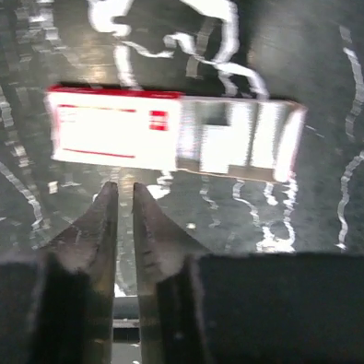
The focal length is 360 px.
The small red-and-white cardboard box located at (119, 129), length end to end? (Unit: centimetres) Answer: 12.6 cm
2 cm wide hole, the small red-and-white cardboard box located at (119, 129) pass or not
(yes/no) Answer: No
